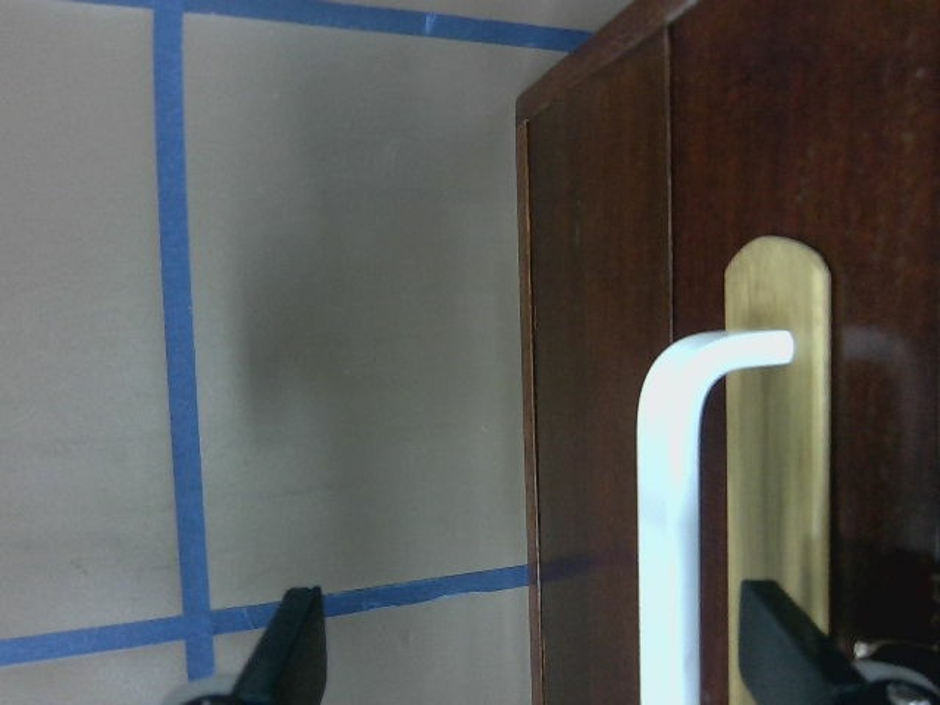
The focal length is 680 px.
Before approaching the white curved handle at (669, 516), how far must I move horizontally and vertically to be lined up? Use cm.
right by 2.9 centimetres, then up by 2.5 centimetres

